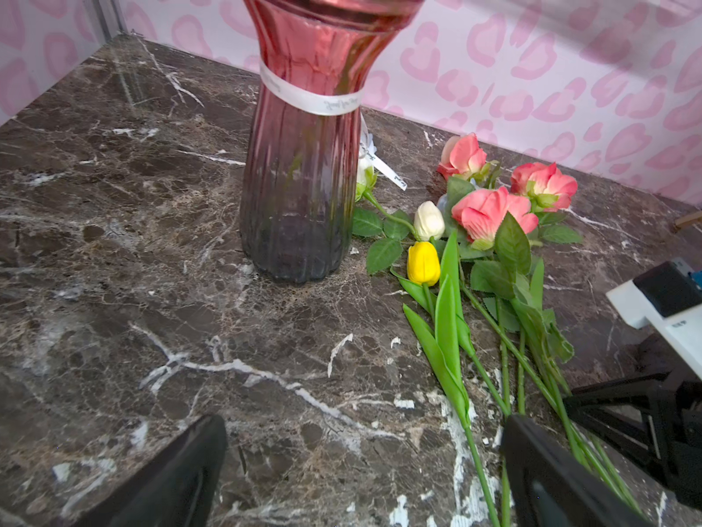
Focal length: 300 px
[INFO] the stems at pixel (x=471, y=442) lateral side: right
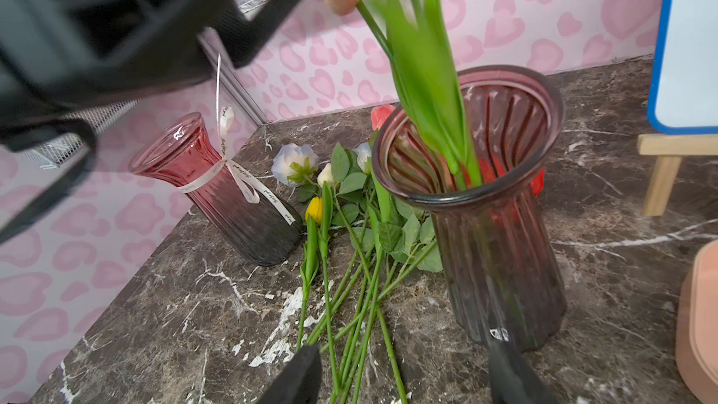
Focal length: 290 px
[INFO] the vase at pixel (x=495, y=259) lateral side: right
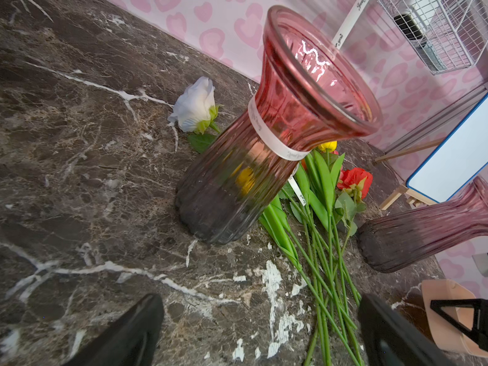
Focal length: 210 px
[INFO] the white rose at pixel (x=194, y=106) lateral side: left
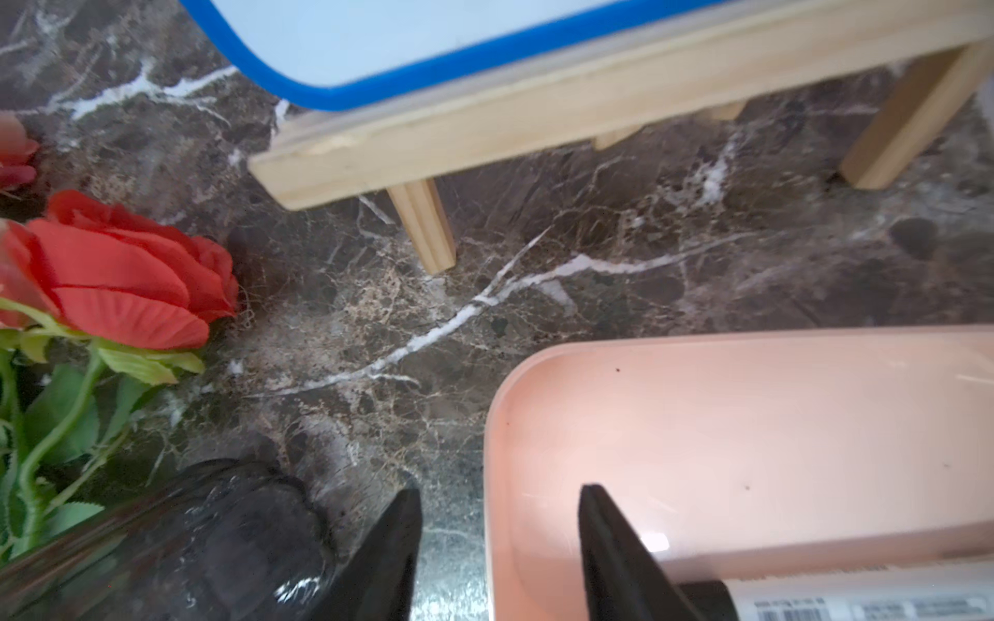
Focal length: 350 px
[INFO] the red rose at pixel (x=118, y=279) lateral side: left
